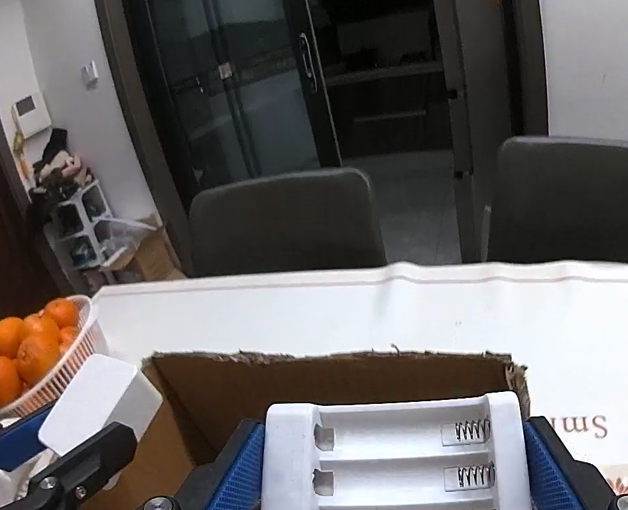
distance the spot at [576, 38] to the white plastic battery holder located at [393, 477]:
50.7 inches
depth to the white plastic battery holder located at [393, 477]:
3.8 inches
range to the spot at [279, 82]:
55.8 inches
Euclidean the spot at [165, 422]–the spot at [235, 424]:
2.0 inches
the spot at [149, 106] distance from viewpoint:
63.1 inches
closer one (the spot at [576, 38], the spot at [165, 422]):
The spot at [165, 422]
